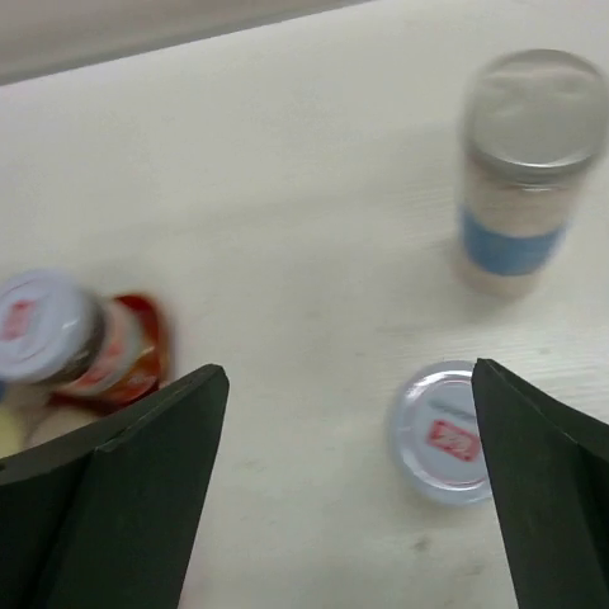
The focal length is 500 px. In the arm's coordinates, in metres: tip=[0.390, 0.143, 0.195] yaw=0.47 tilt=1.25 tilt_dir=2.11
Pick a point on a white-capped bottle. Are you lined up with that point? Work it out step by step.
White-capped bottle: at (447, 430)
Spot straight below the gripper: (389, 416)
Offset right in the picture ≈ 0.025 m
Offset up in the picture ≈ -0.007 m
Picture right, in the arm's axes = (cos(yaw), sin(yaw)) = (cos(0.47), sin(0.47)) = (0.892, 0.453)
Picture up, in the arm's axes = (-sin(yaw), cos(yaw)) = (-0.453, 0.892)
Move = offset right * picture right + offset up * picture up = 0.025 * (0.892, 0.453) + (-0.007) * (-0.453, 0.892) = (0.025, 0.005) m
Target = tip + move = (0.390, 0.143) + (0.025, 0.005) = (0.415, 0.148) m
Distance to move = sqrt(0.025^2 + 0.005^2) = 0.025 m
Lined up (within 0.02 m)? 0.025 >= 0.02, so no
